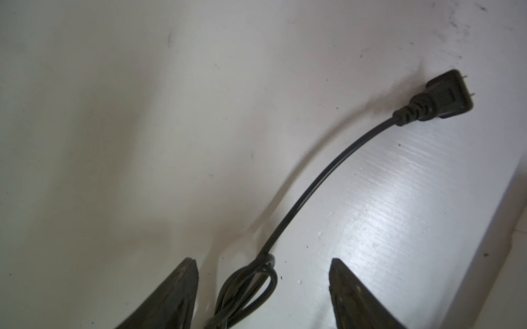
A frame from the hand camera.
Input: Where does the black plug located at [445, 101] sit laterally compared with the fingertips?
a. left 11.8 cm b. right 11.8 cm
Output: b.
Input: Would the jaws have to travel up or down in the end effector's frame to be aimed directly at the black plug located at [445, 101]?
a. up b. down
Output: a.
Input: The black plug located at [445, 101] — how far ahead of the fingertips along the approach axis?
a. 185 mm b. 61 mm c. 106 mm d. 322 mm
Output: b.
